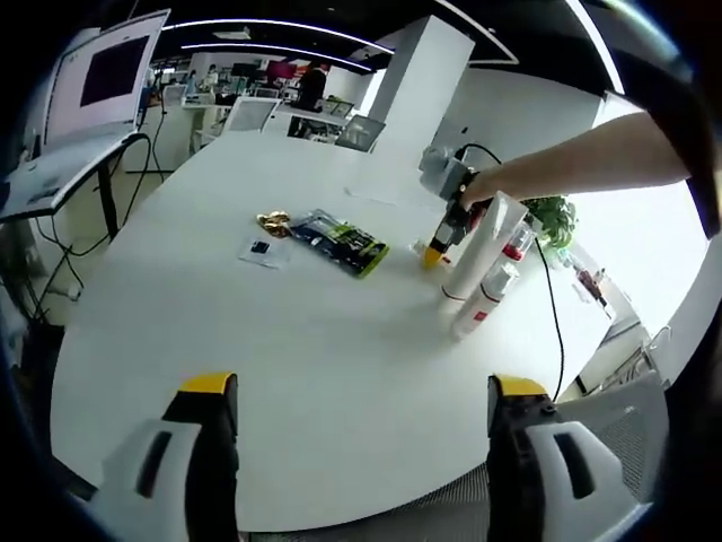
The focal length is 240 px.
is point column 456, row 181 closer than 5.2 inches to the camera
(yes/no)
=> no
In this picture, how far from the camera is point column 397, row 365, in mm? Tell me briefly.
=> Point column 397, row 365 sits 240 millimeters from the camera.
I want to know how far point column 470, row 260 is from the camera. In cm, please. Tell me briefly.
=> From where the picture was taken, point column 470, row 260 is about 27.6 centimeters away.
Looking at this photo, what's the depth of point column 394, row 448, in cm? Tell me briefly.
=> In this image, the depth of point column 394, row 448 is roughly 16.6 centimeters.
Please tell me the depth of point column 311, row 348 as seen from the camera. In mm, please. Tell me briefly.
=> From the viewpoint of this photo, point column 311, row 348 is 223 millimeters away.
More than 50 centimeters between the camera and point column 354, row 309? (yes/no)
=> no
